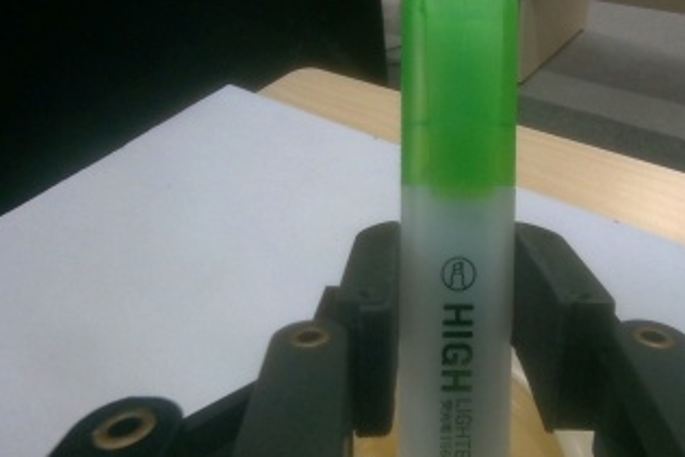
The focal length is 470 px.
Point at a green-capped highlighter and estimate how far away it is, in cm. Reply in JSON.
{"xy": [460, 20], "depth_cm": 7.9}
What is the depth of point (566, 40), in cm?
192.3
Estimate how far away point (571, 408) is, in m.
0.075
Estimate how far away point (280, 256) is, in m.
0.305
